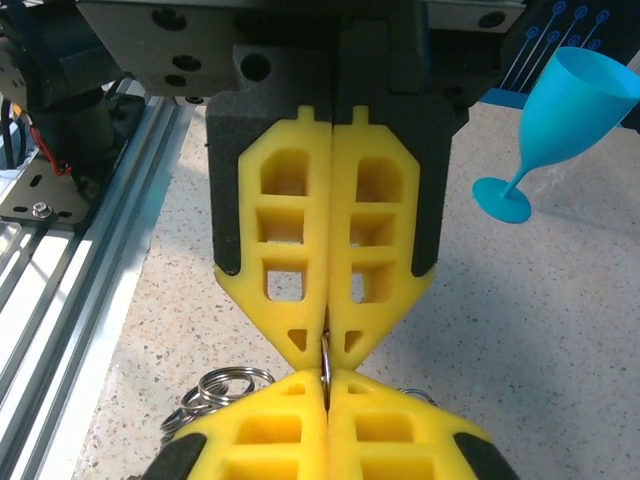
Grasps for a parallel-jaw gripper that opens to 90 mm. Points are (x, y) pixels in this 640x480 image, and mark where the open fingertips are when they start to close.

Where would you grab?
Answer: [[233, 352], [237, 398]]

